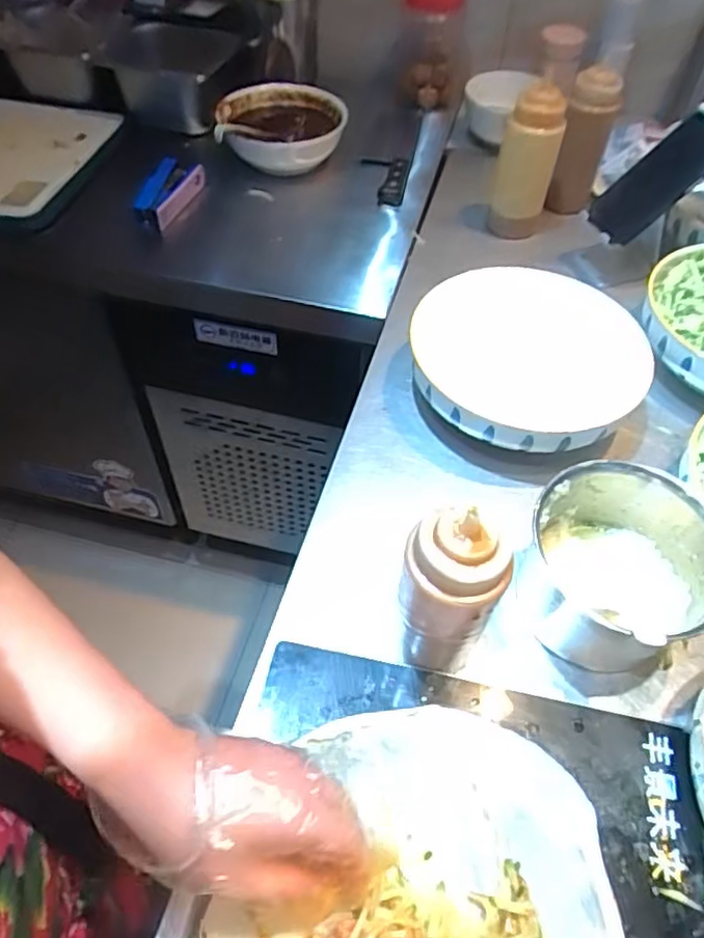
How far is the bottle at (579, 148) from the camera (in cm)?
83.7
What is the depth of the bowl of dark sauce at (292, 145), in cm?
92.9
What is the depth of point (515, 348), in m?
0.61
